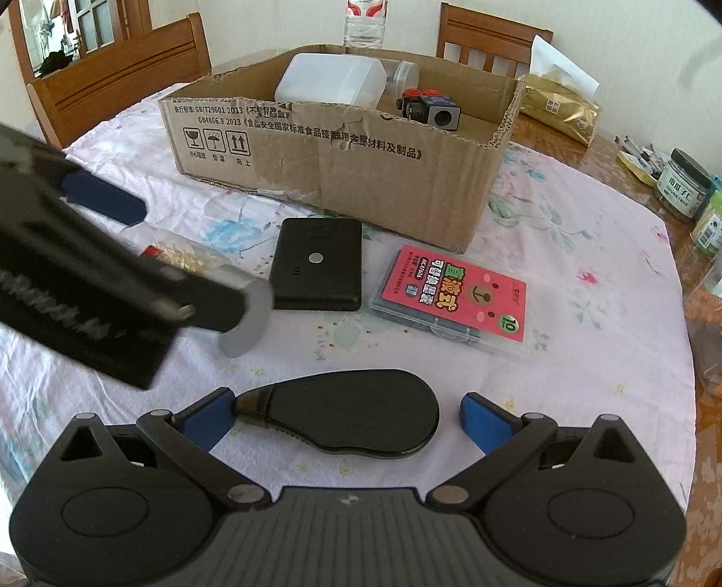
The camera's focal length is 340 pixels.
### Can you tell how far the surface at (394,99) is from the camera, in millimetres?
330 millimetres.

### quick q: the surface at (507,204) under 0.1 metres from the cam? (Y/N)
N.

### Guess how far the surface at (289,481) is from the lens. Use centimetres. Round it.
12 centimetres.

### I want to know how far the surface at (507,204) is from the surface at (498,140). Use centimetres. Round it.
11 centimetres.

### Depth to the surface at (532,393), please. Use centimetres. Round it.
15 centimetres.

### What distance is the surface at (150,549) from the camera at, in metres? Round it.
0.03 metres.

